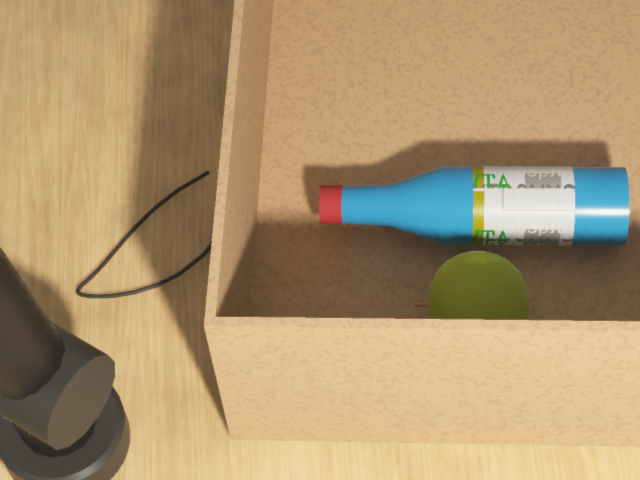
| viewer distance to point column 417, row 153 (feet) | 4.0 |
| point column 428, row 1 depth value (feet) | 4.3 |
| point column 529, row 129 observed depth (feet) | 4.1 |
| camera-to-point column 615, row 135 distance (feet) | 4.0 |
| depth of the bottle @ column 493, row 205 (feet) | 3.7 |
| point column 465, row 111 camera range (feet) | 4.1 |
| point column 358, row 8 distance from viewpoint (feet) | 4.3 |
